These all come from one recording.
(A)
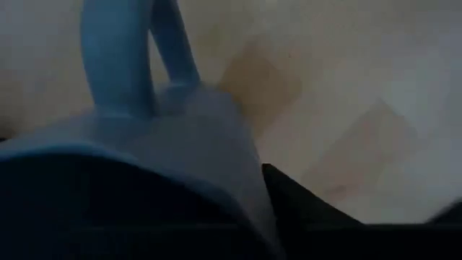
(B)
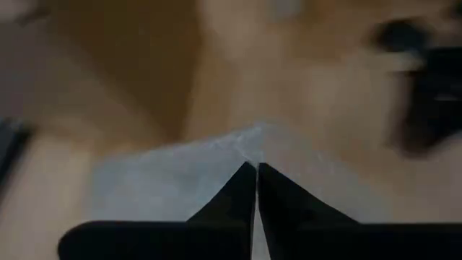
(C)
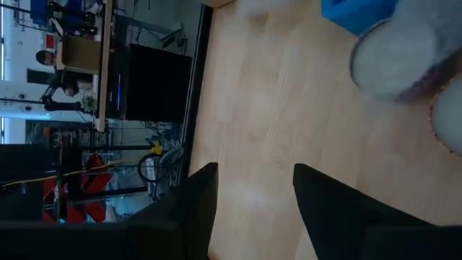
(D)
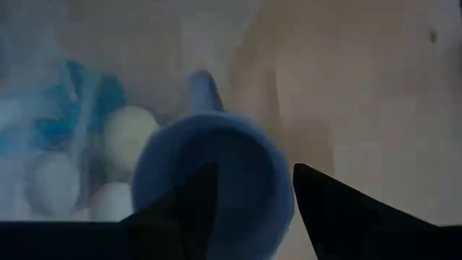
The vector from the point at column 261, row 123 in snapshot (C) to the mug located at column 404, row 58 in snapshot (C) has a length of 185 millimeters.
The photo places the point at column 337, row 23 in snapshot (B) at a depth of 449 millimeters.
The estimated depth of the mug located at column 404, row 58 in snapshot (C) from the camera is 163 millimeters.
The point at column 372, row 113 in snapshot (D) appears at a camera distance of 206 millimeters.
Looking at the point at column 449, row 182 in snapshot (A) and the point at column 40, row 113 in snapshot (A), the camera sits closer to the point at column 40, row 113 in snapshot (A).
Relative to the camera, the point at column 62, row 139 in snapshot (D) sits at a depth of 208 millimeters.
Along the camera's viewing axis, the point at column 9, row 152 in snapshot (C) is 1292 millimeters out.
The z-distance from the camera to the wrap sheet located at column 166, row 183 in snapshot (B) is 364 millimeters.
